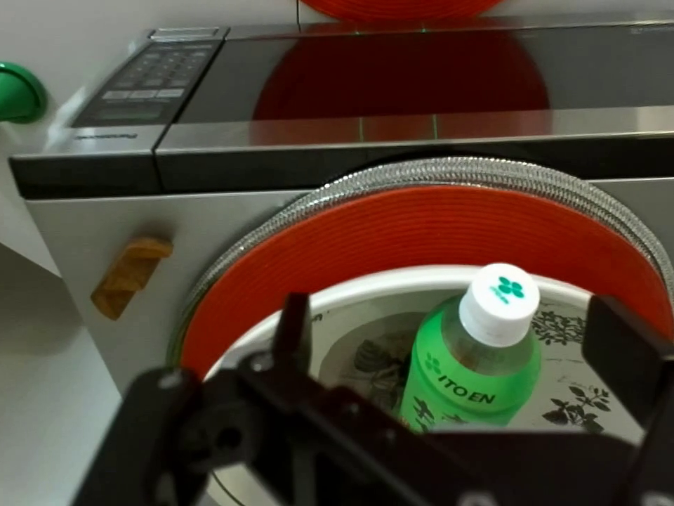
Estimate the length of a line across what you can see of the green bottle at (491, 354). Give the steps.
Actual size ≈ 6.2 cm
Edge pixels: (415, 338), (540, 364)
Size in the image = sqrt((540 - 415)^2 + (364 - 338)^2) = 128 px
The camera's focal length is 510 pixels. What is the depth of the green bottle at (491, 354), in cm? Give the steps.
Distance from the camera = focal length * actual size / size in the image = 510 * 6.2 / 128 = 24.7 cm
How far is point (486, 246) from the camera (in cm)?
32.1
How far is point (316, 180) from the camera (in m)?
0.313
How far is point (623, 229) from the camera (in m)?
0.327
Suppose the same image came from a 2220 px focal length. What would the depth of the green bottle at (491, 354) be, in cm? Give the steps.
Distance from the camera = focal length * actual size / size in the image = 2220 * 6.2 / 128 = 107.5 cm
